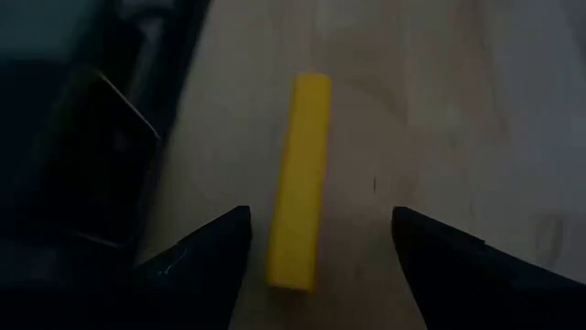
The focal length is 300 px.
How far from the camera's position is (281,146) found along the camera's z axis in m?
0.131

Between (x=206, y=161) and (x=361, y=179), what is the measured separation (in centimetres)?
6.6

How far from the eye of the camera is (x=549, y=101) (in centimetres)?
14.2

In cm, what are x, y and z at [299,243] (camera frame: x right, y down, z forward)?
(0.1, 2.5, 9.4)

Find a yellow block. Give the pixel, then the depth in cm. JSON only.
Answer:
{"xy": [301, 179], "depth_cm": 10.2}

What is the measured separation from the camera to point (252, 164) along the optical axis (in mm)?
127

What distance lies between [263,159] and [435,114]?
0.083 meters

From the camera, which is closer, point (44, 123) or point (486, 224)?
point (44, 123)

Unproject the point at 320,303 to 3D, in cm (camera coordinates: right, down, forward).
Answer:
(0.9, 4.9, 10.6)

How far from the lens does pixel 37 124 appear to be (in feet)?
0.243

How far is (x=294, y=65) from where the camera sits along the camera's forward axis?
0.149 meters

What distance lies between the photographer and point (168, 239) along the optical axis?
11.4 cm

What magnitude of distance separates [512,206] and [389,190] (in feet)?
0.166

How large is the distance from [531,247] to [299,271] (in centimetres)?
9.4

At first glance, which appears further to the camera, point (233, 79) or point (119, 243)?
point (233, 79)

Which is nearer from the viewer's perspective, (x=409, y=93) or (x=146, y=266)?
(x=146, y=266)

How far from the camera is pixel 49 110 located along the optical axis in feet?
0.249

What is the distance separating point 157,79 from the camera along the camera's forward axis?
0.464 ft
